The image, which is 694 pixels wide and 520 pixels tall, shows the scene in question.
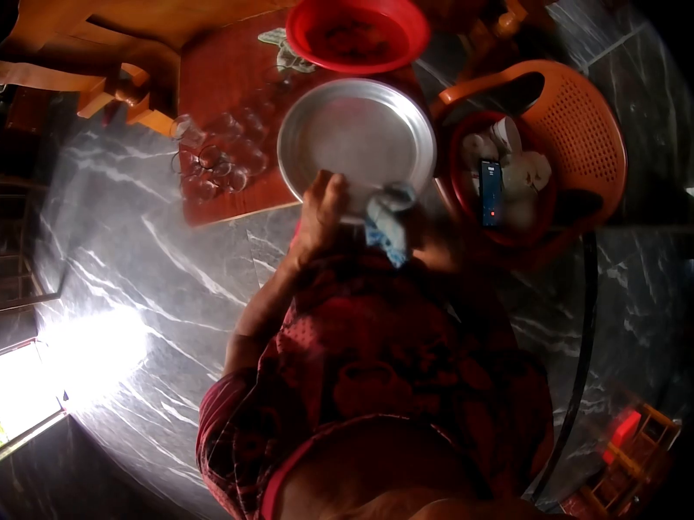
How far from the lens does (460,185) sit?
571mm

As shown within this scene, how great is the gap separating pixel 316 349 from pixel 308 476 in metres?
0.150

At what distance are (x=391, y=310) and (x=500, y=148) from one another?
0.521m

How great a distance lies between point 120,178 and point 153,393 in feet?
4.029

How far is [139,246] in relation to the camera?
100.8 centimetres

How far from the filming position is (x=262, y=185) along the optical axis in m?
0.530

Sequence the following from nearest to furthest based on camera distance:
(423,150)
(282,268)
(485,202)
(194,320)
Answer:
(282,268) < (423,150) < (485,202) < (194,320)

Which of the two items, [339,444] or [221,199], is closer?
[339,444]

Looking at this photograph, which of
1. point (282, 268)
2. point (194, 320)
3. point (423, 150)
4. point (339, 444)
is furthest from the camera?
point (194, 320)

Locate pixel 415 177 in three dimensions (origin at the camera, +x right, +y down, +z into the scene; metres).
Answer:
(0.135, -0.159, 0.489)

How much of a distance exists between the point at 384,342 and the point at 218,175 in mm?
481

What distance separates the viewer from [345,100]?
505mm

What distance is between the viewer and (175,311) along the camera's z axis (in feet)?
3.287

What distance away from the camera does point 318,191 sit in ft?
1.121

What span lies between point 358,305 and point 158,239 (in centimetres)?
111.7

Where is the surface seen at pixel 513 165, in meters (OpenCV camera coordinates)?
(0.414, -0.229, 0.533)

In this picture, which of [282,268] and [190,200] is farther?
[190,200]

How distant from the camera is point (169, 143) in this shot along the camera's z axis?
0.963m

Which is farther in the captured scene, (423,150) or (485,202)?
(485,202)

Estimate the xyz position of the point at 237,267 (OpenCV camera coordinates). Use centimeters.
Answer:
(-43.1, 2.8, 99.5)

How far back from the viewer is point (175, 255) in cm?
101.0

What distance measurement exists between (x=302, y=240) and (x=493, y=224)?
463 millimetres

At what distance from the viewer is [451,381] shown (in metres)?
0.227
